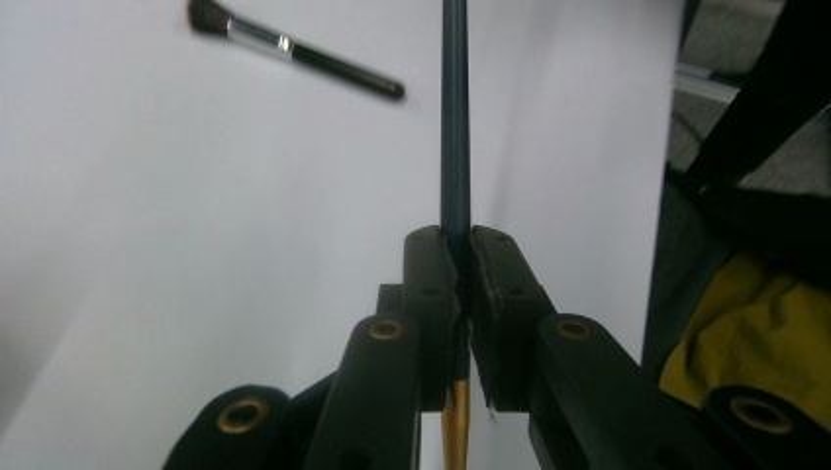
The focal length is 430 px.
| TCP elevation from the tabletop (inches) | 4.3 |
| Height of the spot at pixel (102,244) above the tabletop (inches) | 0.0 |
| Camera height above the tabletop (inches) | 8.4 |
